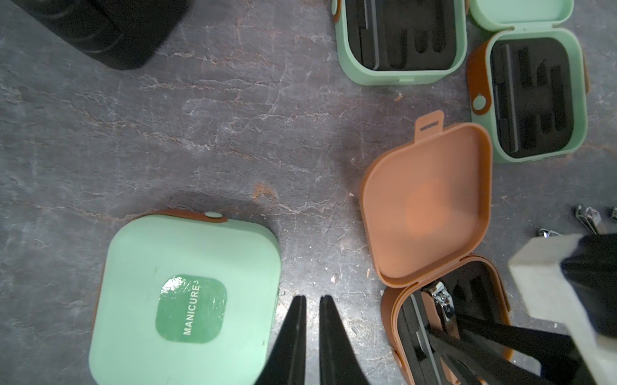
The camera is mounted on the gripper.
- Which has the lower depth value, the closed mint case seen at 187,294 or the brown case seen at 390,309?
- the closed mint case
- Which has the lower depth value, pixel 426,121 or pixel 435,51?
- pixel 426,121
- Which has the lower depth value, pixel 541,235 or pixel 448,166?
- pixel 448,166
